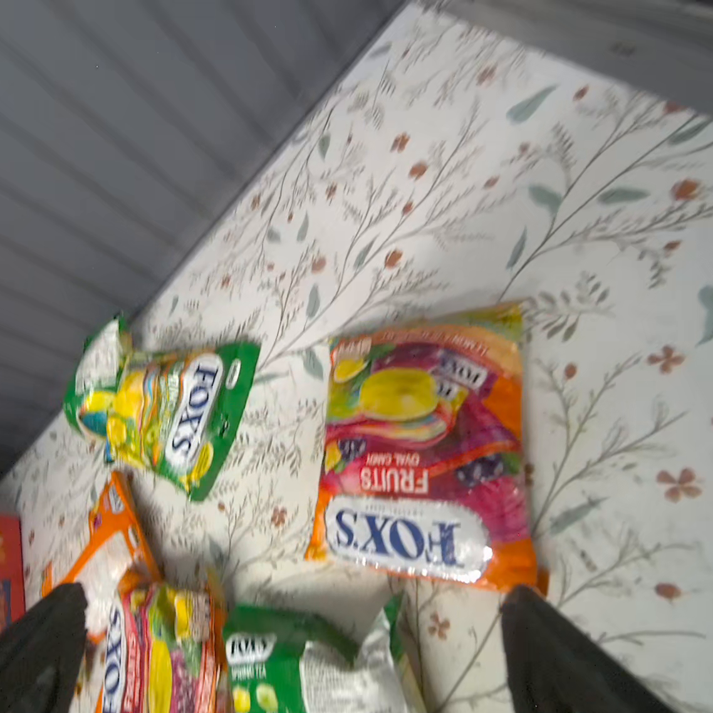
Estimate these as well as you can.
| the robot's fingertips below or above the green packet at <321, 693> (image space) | above |
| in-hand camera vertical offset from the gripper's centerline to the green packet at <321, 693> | down 5.4 inches |
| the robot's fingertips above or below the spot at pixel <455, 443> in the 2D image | below |
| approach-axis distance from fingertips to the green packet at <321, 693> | 2.2 inches |
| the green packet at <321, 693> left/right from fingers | right 0.4 inches |
